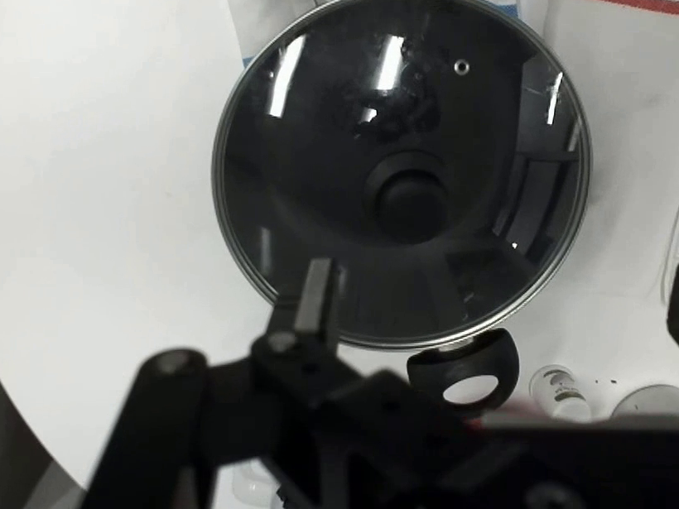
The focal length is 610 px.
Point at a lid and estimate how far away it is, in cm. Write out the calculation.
Location: (404, 143)
Edge pixels: (243, 75), (563, 254)
Size in pixels = sqrt((563 - 243)^2 + (254 - 75)^2) = 367 px
True size ≈ 23.7 cm
Distance = focal length * true size / size in pixels = 610 * 23.7 / 367 = 39.4 cm
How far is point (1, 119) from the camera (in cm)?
49.1
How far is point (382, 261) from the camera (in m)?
0.421
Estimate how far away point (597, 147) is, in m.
0.514
